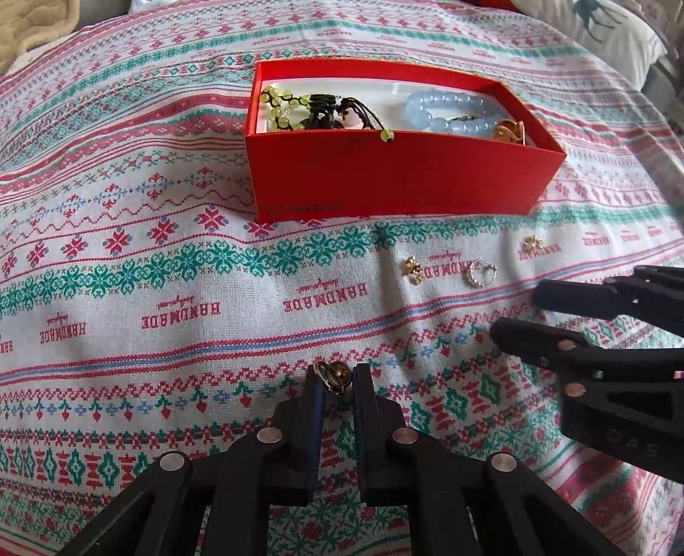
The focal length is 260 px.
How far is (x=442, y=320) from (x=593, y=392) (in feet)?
0.272

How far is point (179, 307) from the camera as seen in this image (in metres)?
0.133

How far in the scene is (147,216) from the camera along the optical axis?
0.149 m

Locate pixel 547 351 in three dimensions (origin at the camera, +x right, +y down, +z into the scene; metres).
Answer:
(0.090, 0.028, 0.114)

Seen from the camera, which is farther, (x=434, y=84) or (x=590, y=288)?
(x=434, y=84)

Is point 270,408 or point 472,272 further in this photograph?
point 472,272

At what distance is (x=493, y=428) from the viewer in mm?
121

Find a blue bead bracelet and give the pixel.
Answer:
[449,111]

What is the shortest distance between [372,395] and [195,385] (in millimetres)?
76

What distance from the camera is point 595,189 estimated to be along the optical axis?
0.720 feet

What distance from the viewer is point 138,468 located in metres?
0.099

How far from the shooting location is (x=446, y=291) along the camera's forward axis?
0.157 meters

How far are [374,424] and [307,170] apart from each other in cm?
11.4

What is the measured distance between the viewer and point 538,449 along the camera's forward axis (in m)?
0.115

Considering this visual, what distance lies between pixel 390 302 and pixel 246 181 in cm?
11.1

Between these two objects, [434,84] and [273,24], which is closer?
[434,84]

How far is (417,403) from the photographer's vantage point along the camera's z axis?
0.429ft

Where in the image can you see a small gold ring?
(334, 377)

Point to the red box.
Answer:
(402, 180)

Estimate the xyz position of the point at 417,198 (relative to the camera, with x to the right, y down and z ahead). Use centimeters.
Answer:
(4.2, -5.0, 16.6)
